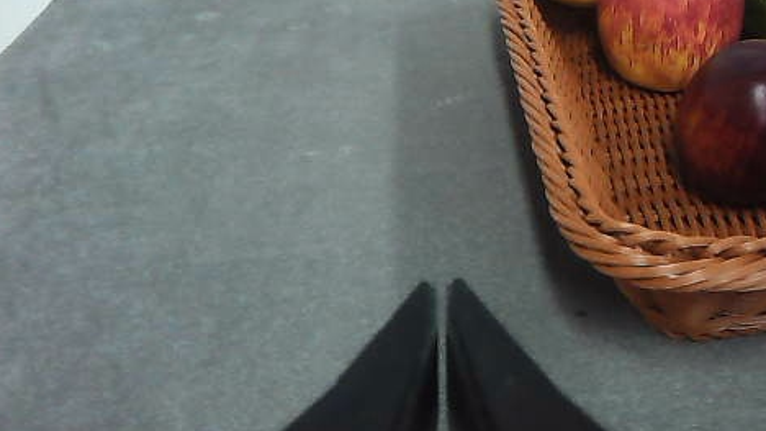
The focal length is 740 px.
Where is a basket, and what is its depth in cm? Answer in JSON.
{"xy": [758, 254], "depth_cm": 20.7}
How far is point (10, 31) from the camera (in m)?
0.749
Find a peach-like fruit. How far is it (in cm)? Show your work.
Location: (671, 9)
Opposite edges: (596, 14), (743, 14)
Span in pixels = 743 - 596 = 147 px
Real span: about 6.8 cm
Depth = focal length * real span / span in pixels = 740 * 6.8 / 147 = 34.2 cm
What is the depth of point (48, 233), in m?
0.335
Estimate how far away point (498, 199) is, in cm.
33.1
